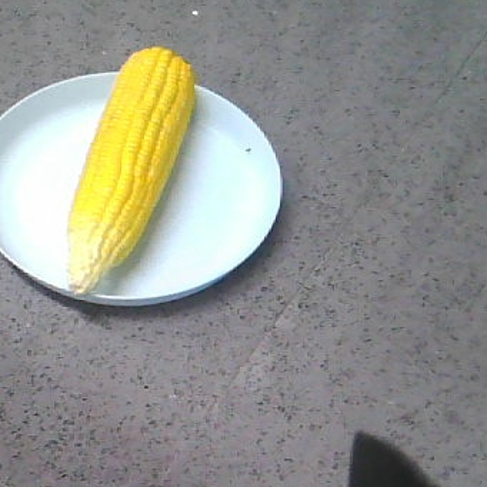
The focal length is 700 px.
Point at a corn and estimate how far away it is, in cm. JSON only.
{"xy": [146, 114], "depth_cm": 40.4}
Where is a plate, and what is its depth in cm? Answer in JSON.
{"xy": [216, 209], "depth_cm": 42.7}
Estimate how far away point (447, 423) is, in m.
0.356
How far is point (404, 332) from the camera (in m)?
0.385
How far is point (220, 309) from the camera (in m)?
0.390
